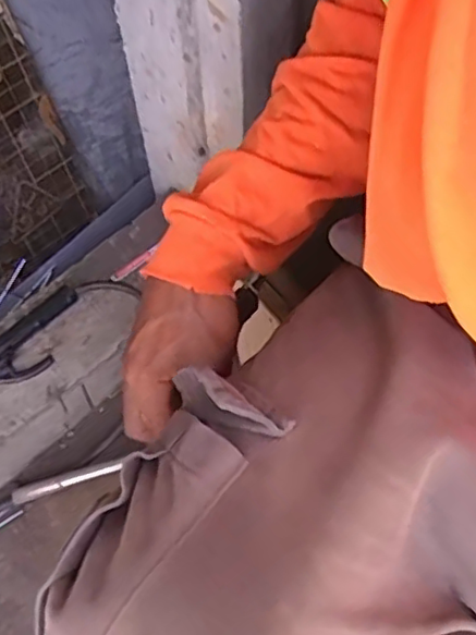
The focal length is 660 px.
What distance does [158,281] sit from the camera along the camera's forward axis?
41.3cm

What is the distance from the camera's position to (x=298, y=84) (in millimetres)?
408

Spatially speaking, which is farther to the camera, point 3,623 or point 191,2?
point 3,623

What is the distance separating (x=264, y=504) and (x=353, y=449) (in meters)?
0.046

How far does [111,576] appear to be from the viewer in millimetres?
243

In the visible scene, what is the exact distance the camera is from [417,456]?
11.02 inches

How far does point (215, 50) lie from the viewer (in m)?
0.681

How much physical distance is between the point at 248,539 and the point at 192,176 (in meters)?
0.689

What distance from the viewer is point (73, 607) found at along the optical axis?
244 mm

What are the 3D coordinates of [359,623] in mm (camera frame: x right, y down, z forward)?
(48, 121, 255)

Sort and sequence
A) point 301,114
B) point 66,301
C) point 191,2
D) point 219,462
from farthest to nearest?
point 66,301
point 191,2
point 301,114
point 219,462

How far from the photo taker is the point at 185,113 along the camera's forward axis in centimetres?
80.1

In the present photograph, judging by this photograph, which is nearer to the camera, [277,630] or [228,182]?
[277,630]

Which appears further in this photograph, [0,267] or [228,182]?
[0,267]

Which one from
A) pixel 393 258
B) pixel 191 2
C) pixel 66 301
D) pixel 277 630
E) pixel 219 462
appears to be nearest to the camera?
pixel 277 630

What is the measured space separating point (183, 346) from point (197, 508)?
164 mm

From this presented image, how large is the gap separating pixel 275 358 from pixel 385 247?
3.07 inches

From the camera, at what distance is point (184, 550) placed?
0.243 meters

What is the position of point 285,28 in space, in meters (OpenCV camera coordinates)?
(0.045, -0.270, 0.632)

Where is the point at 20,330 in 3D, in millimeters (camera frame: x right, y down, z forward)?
(-274, 17, 824)

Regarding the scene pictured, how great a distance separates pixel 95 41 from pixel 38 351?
0.416 m

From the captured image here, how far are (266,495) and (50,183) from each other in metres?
0.765

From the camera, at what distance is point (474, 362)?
13.22 inches
